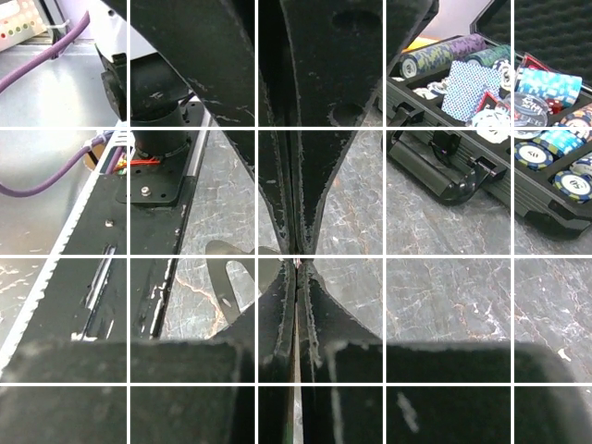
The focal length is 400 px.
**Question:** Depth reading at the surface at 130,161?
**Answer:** ~48.8 cm.

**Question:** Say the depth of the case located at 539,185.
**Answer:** ~38.9 cm.

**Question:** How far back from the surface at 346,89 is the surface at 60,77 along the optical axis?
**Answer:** ~56.1 cm.

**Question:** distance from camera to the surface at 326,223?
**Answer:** ~43.5 cm.

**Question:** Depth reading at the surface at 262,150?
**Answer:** ~10.7 cm.

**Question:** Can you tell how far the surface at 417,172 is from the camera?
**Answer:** ~46.2 cm.

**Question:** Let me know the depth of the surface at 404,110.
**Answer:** ~48.7 cm.

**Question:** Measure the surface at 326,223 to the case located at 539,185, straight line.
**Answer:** ~21.6 cm.

